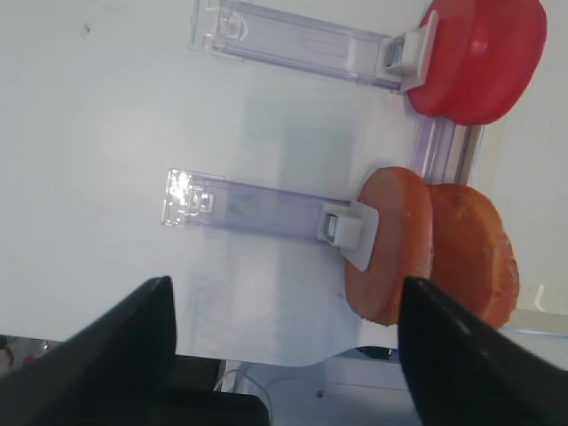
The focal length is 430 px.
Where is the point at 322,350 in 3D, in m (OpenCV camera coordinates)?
(0.028, 0.116, 0.324)

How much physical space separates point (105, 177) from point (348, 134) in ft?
0.543

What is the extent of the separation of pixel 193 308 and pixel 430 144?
0.205 meters

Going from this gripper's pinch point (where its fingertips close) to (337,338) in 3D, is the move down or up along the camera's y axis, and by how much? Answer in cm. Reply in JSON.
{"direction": "down", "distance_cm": 7.9}

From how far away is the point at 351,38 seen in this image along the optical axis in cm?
29.6

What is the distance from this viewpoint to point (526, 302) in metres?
0.344

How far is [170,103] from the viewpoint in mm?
285

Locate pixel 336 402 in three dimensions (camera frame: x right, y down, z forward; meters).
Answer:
(0.066, 0.267, 0.561)

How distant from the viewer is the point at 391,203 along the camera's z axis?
23.9 cm

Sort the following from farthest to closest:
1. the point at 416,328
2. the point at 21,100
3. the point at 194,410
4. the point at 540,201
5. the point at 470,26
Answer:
the point at 540,201, the point at 194,410, the point at 21,100, the point at 470,26, the point at 416,328

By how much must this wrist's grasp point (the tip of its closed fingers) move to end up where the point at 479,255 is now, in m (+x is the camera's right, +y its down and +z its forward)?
(0.104, 0.005, 0.115)

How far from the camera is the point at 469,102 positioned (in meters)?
0.250

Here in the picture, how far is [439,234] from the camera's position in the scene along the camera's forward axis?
0.260m

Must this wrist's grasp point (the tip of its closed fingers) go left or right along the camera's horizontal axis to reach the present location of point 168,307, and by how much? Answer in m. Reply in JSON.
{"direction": "left", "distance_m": 0.031}

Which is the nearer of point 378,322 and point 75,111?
point 378,322

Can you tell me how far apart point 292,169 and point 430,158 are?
0.101 metres

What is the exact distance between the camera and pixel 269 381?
1.793ft

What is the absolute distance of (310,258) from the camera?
312 mm

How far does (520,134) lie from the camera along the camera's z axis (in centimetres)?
32.3

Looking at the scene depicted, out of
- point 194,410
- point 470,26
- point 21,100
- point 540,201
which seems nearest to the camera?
point 470,26

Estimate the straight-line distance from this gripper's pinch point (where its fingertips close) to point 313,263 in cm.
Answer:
19.4

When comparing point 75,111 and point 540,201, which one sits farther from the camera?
point 540,201

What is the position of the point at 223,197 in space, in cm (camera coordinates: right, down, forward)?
(-4.3, 0.2, 29.7)

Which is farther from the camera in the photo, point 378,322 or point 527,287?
point 527,287

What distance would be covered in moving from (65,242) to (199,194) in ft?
0.301

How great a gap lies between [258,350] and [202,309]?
51 millimetres

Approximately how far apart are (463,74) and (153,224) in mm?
211
